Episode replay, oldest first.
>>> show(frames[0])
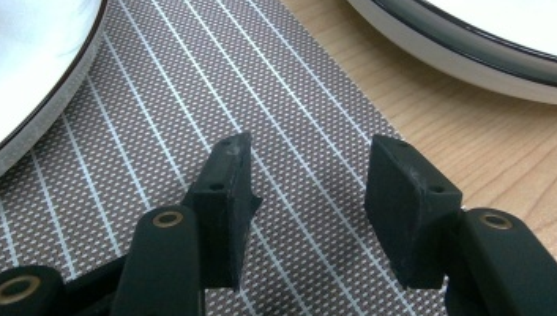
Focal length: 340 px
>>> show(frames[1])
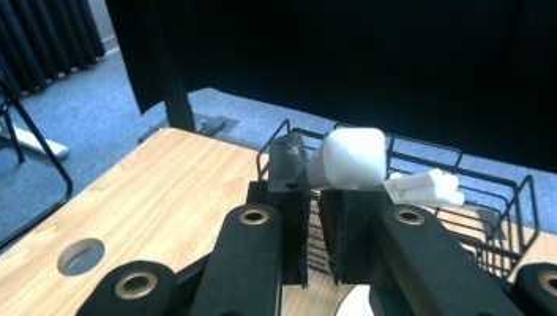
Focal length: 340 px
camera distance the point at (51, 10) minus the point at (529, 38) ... 101 centimeters
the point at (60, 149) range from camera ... 147 centimeters
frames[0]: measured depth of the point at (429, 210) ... 7 centimeters
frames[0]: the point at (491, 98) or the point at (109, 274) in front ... the point at (109, 274)
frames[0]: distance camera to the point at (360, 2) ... 12 centimeters
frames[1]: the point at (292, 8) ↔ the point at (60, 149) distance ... 114 centimeters
